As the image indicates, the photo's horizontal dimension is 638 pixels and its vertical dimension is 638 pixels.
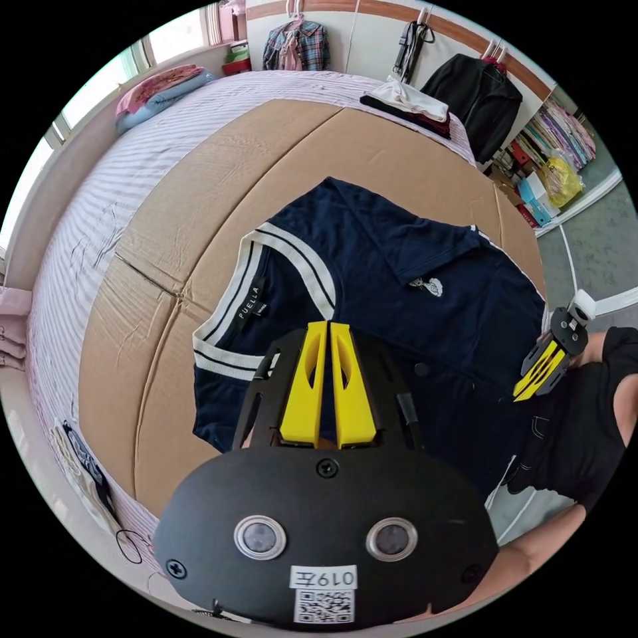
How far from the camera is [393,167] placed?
358 millimetres

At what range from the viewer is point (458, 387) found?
0.27 metres

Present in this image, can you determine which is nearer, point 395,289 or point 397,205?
point 395,289

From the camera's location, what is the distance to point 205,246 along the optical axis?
0.30 metres

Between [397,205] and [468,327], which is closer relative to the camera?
[468,327]

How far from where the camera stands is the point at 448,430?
10.10 inches

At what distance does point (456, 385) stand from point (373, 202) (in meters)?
0.37

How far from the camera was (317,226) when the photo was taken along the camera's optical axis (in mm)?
305

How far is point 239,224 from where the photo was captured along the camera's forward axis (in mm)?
308

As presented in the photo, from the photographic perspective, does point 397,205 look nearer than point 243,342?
No

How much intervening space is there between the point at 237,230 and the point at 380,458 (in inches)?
14.92

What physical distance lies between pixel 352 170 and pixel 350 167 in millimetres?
14

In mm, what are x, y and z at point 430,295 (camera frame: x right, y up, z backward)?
(195, 52, -299)

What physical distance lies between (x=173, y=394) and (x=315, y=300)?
1.002 ft

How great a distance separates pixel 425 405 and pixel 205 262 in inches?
18.05

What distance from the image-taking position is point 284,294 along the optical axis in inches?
11.06

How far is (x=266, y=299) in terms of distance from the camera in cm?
27.8

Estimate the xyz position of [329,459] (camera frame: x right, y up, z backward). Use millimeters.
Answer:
(2, -43, -50)

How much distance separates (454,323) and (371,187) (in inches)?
13.12

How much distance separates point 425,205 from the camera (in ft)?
1.12

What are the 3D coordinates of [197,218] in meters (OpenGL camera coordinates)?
(-0.261, 0.224, -0.307)
